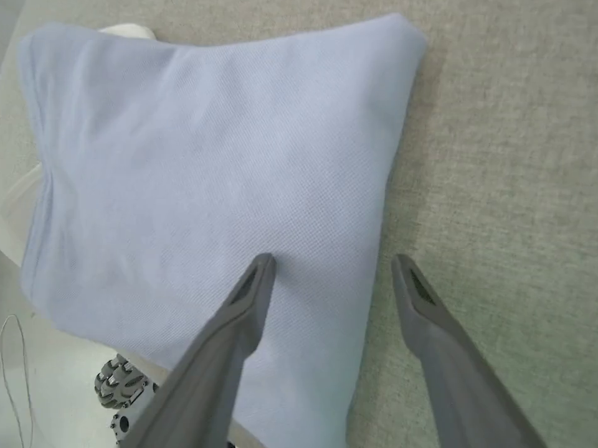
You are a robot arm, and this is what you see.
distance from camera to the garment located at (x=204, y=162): 0.13 metres
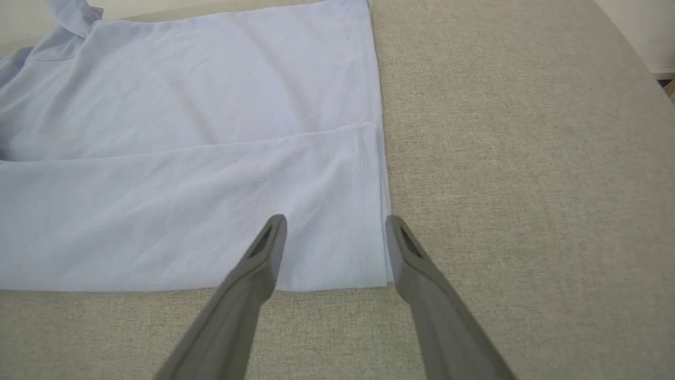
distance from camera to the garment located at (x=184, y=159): 0.20 metres
